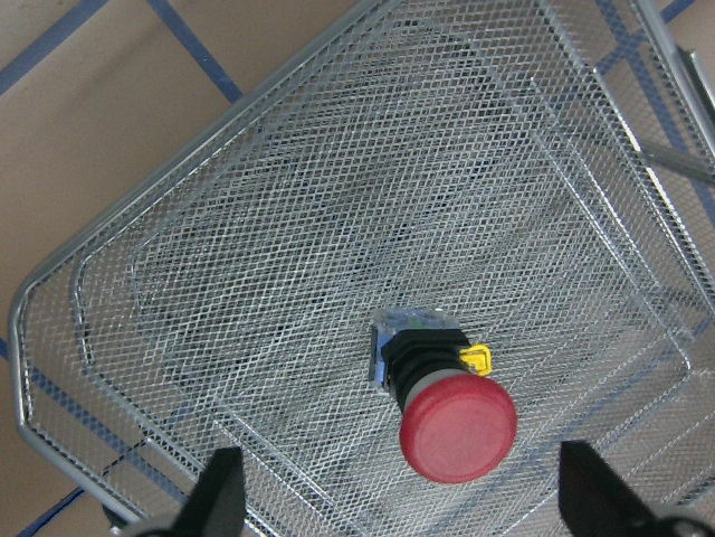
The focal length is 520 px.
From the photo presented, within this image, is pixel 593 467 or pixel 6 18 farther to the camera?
pixel 6 18

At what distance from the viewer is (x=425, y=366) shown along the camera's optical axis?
7.05 inches

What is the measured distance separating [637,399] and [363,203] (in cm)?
22.3

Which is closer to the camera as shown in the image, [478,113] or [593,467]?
[593,467]

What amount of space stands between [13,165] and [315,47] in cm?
25.1

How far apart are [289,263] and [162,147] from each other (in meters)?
0.133

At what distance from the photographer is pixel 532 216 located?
0.298 m

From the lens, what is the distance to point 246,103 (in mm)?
189

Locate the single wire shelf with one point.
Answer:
(77, 279)

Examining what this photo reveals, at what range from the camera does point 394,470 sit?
0.302 m

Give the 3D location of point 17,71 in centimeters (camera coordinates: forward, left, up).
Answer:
(31.6, 20.9, 12.2)

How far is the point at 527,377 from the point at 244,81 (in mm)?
263

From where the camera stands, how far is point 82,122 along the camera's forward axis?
1.082 feet

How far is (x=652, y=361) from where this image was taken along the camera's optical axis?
33.7 cm

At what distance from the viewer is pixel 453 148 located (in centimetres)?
27.6

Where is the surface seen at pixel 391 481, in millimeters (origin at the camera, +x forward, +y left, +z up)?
(302, -19, -123)

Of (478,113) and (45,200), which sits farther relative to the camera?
(45,200)

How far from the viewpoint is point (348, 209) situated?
27.9 centimetres
